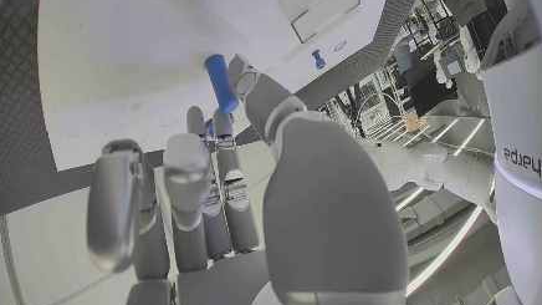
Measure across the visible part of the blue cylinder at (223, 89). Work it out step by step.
True span ≈ 4.3 cm
Edges: (212, 56), (230, 111)
Apparent span = √((230 − 212)² + (111 − 56)²) = 58 px
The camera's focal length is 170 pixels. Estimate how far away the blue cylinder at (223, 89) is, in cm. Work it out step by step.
Distance from the camera = focal length × true span ÷ apparent span = 170 × 4.3 ÷ 58 = 12.6 cm
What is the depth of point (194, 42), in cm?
11.4
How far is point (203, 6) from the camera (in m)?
0.09
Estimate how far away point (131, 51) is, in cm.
8.5
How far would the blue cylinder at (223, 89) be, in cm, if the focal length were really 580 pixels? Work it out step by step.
Distance from the camera = focal length × true span ÷ apparent span = 580 × 4.3 ÷ 58 = 43.0 cm
